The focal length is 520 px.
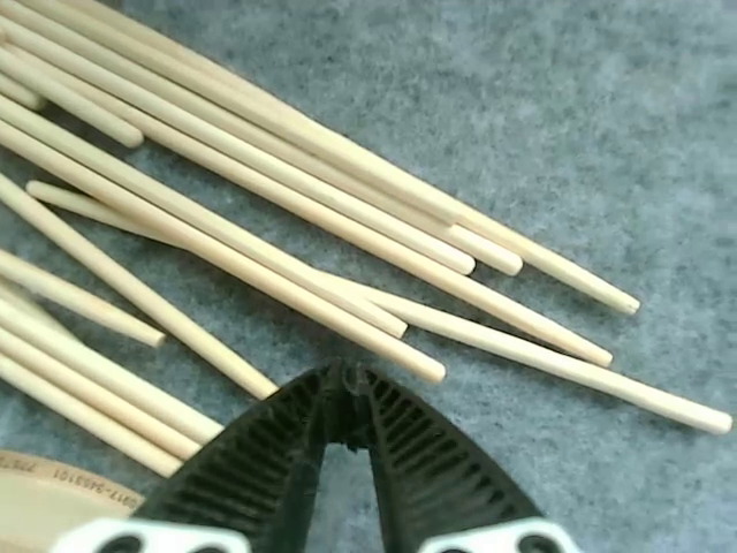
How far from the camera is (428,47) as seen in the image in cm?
14.9

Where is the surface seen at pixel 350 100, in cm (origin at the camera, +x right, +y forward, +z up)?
(-0.9, 14.7, 5.0)

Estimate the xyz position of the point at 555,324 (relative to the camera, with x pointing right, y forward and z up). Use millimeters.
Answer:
(45, 135, -12)

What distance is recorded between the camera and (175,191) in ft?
0.45

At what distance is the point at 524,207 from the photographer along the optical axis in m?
0.14

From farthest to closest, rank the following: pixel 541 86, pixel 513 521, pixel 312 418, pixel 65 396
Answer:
pixel 541 86, pixel 65 396, pixel 312 418, pixel 513 521

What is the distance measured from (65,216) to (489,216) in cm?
11.6

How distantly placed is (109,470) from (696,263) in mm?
163

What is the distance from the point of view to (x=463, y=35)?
0.492 ft

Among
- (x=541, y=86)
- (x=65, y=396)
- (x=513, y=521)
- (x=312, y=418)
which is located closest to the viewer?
(x=513, y=521)

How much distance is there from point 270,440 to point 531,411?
73 mm

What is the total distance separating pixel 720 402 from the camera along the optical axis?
136 millimetres

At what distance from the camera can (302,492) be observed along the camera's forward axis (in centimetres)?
8.8

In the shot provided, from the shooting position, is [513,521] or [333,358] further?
[333,358]

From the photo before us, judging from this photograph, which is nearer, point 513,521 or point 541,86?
point 513,521

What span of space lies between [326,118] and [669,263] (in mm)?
102

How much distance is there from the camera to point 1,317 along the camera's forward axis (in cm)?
13.0

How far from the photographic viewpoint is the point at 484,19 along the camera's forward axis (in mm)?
151

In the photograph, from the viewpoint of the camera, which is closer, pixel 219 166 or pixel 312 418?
pixel 312 418

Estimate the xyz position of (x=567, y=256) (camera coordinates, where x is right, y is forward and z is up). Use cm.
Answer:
(5.0, 14.1, 0.6)

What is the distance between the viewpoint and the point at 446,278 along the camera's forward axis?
0.14 m

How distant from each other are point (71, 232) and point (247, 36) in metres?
0.07

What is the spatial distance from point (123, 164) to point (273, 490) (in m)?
0.10
